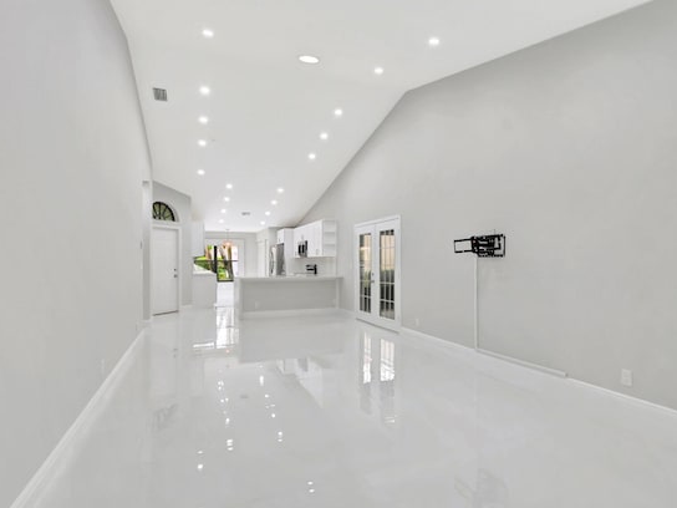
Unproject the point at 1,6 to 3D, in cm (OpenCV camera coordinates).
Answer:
(-145, -107, 181)

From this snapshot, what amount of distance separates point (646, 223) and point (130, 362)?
5334 millimetres

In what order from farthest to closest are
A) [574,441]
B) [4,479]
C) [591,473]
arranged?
[574,441], [591,473], [4,479]

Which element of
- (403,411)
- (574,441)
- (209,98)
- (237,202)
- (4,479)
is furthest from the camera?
(237,202)

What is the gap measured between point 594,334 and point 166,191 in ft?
30.1

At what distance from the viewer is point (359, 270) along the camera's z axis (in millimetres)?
8501

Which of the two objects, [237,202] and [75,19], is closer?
[75,19]

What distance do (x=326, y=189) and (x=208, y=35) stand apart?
18.7ft

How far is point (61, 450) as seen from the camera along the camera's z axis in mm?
2485

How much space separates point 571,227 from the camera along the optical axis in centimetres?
396

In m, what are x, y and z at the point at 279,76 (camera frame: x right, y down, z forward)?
(-0.81, -2.45, 5.75)

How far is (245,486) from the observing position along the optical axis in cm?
217

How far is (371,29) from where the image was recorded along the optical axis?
4315 millimetres

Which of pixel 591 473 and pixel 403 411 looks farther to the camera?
pixel 403 411

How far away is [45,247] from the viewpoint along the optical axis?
2.34m

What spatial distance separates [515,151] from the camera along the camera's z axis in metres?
4.61

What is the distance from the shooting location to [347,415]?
3.17m

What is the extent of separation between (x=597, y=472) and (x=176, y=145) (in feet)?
25.5

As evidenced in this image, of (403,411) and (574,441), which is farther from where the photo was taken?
(403,411)

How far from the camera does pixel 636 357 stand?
339 centimetres

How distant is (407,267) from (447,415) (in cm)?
368

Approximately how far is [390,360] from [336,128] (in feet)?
14.3

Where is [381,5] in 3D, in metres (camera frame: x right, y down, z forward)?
(0.40, -2.30, 3.84)
